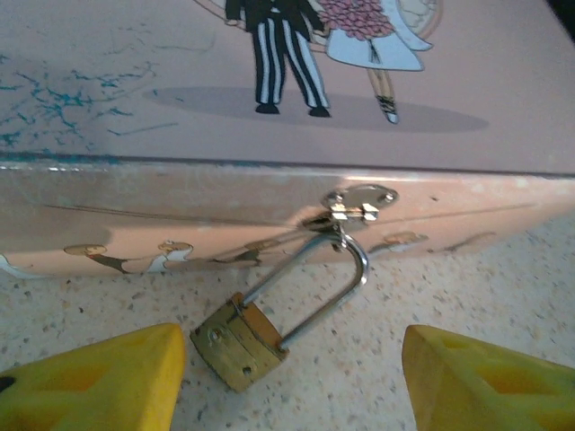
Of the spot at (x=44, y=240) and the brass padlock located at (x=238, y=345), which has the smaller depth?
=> the spot at (x=44, y=240)
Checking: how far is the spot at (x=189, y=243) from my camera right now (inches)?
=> approximately 4.7 inches
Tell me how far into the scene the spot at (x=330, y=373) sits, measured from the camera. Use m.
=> approximately 0.149 meters
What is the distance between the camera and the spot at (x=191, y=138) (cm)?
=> approximately 8.2 centimeters
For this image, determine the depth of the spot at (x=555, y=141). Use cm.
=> approximately 11.8 centimeters
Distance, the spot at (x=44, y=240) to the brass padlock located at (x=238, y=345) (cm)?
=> approximately 7.1 centimeters
